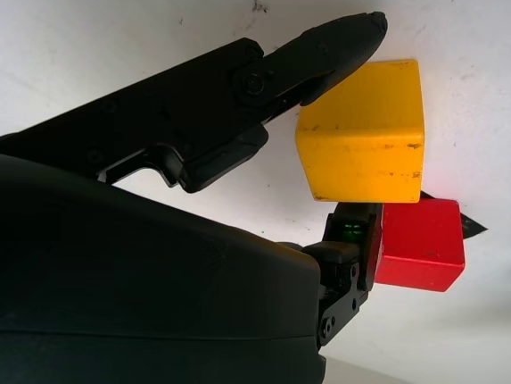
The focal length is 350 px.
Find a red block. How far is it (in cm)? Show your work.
Location: (423, 240)
Edge pixels: (417, 287), (428, 199)
Apparent size = √((428 − 417)² + (287 − 199)²) = 89 px
Real size ≈ 5.9 cm
Depth = focal length × real size / apparent size = 350 × 5.9 / 89 = 23.2 cm
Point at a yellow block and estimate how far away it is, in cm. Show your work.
Location: (359, 137)
Edge pixels: (296, 131), (423, 131)
Apparent size = 423 − 296 = 127 px
Real size ≈ 4.7 cm
Depth = focal length × real size / apparent size = 350 × 4.7 / 127 = 13.0 cm
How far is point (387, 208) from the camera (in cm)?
22.9
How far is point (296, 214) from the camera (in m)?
0.283
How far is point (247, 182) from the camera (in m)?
0.258
